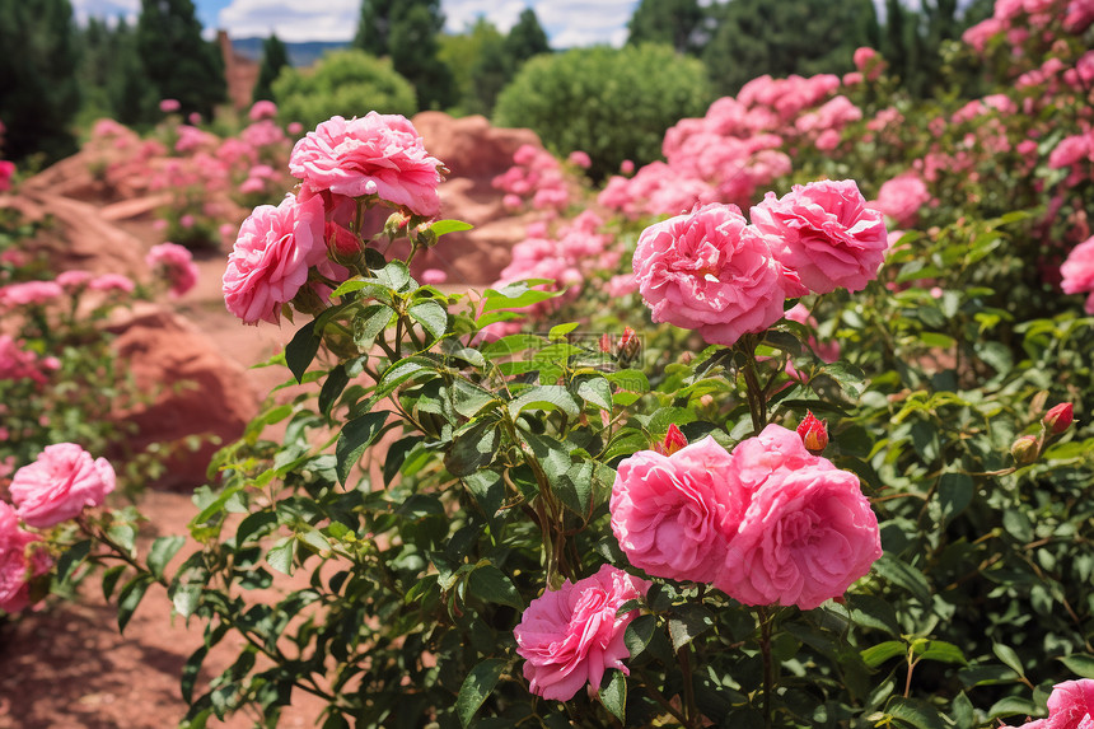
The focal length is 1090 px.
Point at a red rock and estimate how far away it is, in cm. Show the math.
Location: (182, 391)
Edge pixels: (146, 305), (206, 481)
Size in pixels = sqrt((206 - 146)**2 + (481 - 305)**2) = 186 px
Actual size ~ 50.0 cm
Depth = focal length * actual size / size in pixels = 1090 * 50.0 / 186 = 293.0 cm
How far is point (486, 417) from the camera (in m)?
1.530
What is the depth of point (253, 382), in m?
3.001
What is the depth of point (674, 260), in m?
1.518
